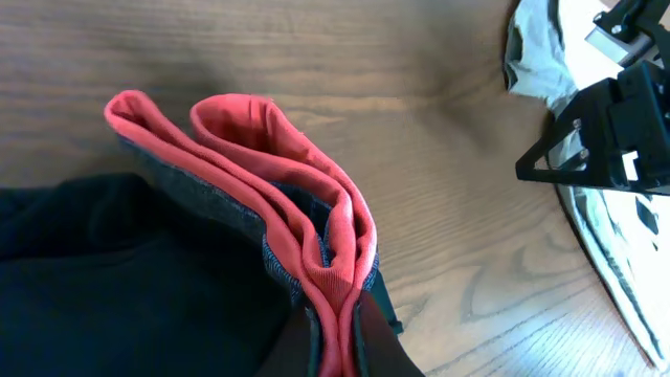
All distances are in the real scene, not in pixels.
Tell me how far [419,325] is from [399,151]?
164 millimetres

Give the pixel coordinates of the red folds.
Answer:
(315, 224)

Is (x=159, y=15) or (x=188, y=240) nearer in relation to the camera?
(x=188, y=240)

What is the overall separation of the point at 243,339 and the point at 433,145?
26.1 centimetres

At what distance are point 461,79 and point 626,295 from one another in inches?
14.90

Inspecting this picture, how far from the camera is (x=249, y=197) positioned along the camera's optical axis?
124mm

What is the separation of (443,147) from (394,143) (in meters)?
0.067

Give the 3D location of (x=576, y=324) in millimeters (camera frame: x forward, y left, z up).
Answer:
(411, -291, -165)

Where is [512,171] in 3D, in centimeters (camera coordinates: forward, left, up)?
(41.8, -21.5, 2.2)

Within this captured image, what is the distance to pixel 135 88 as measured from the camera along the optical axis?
0.237 meters

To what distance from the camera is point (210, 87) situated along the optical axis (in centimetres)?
26.3

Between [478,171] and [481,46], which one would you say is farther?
[481,46]

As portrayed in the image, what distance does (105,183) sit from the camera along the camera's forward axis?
8.21 inches

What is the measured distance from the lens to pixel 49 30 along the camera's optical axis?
22.0cm

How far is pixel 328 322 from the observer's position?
0.081m

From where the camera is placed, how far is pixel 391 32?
37.0 cm

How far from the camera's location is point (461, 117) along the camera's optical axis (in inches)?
15.53

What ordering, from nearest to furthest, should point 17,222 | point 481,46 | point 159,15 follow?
point 17,222, point 159,15, point 481,46
